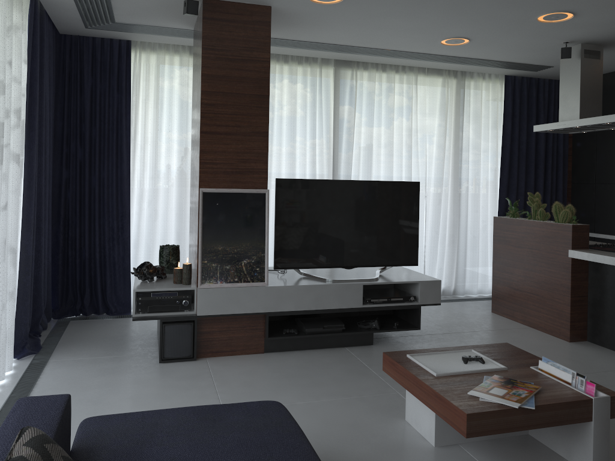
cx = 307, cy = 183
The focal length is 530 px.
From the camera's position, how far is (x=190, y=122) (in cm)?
525

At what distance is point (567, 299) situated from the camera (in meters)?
4.36

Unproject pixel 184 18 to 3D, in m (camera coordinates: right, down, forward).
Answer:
(-0.99, -1.32, 4.25)

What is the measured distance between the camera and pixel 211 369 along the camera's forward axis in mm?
3543

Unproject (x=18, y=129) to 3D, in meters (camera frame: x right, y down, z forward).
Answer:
(-1.86, -0.35, 3.41)

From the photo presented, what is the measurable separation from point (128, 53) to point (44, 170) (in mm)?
1446

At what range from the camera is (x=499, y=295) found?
521cm

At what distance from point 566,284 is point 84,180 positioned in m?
4.29

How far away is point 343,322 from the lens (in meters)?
4.31

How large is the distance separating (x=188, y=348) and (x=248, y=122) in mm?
1650

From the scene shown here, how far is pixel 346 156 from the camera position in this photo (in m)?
5.65

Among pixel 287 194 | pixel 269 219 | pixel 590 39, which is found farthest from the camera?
pixel 269 219

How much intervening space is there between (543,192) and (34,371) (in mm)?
5456

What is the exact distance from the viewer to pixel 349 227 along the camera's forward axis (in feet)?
13.9

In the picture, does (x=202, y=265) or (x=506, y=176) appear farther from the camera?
(x=506, y=176)

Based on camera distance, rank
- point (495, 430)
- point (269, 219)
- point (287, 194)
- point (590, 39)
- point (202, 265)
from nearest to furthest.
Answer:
1. point (495, 430)
2. point (202, 265)
3. point (287, 194)
4. point (590, 39)
5. point (269, 219)

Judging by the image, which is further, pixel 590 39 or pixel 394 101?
pixel 394 101

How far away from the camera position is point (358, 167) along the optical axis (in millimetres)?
5671

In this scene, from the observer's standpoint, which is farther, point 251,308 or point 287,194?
point 287,194

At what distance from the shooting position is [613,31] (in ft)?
14.2

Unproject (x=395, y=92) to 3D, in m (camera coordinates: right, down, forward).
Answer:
(0.97, -1.00, 5.85)

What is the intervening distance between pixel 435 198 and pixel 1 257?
4311mm

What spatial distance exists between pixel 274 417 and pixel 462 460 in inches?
37.2
